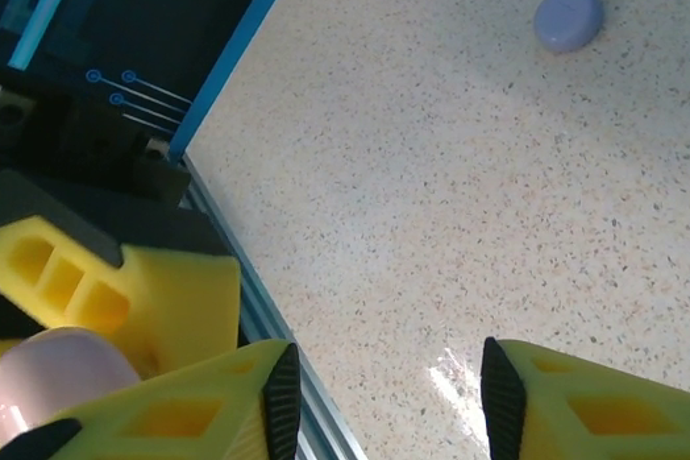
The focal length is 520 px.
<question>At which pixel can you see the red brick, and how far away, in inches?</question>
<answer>I don't see a red brick.</answer>
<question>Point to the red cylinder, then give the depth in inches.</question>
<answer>This photo doesn't show any red cylinder.</answer>
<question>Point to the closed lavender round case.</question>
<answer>(568, 17)</answer>
